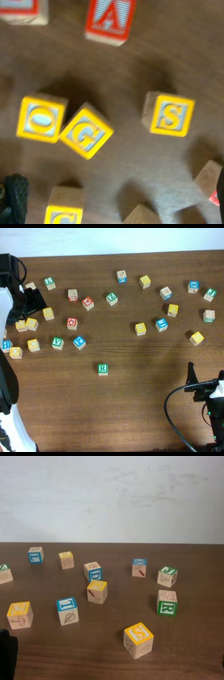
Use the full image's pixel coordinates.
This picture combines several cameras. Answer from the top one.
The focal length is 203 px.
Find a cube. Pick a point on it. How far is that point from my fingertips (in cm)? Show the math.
Where the fingertips would meet: at (114, 184), depth ≈ 9.5 cm
Cube: at (110, 18), depth ≈ 14.1 cm
Forward = object depth - fingertip depth = 14.1 - 9.5 = 4.6 cm
Right of the fingertips ≈ -0.3 cm
Down from the fingertips ≈ -10.0 cm
Straight-line distance = √(forward² + right² + down²) = √(4.6² + (-0.3)² + (-10.0)²) = 11.0 cm
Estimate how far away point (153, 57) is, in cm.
18.1
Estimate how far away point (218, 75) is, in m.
0.191
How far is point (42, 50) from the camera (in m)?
0.169
